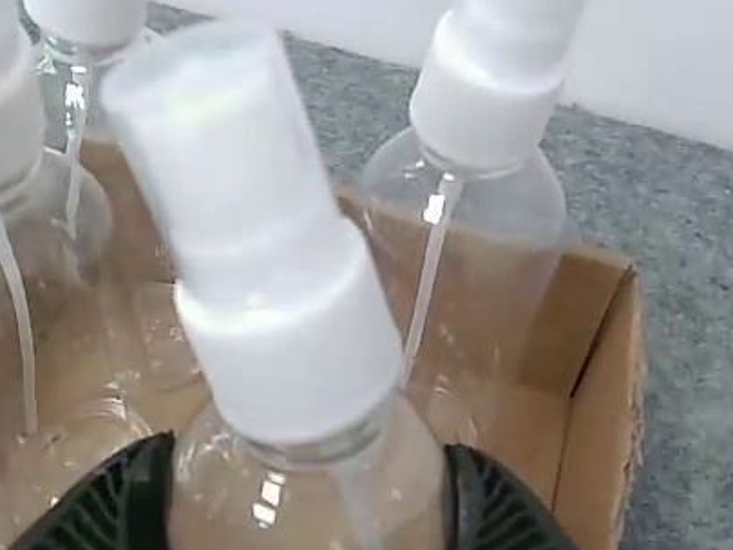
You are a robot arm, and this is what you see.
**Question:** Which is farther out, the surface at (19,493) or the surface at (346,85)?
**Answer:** surface at (346,85)

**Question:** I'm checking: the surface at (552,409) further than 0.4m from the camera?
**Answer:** no

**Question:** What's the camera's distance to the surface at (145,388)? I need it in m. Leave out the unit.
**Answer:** 0.24

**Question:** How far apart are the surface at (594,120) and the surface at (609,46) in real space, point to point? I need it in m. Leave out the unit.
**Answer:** 0.03

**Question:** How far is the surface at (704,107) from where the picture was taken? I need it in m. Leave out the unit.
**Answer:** 0.37

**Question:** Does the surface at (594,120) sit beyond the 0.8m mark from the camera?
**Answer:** no

